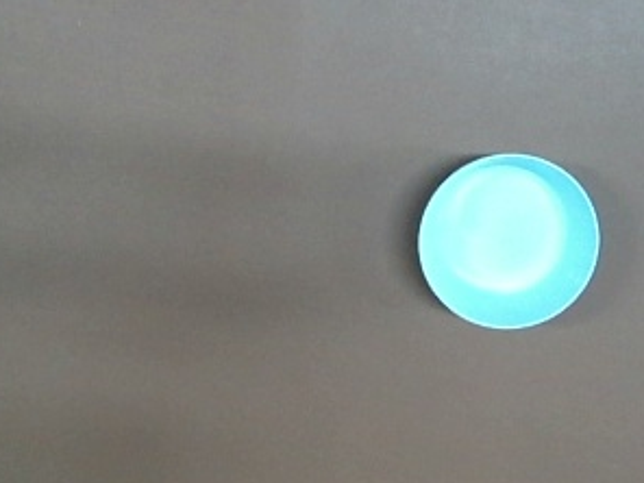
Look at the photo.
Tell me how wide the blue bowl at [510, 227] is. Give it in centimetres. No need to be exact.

12 cm.

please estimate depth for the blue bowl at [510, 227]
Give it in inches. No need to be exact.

23 in.

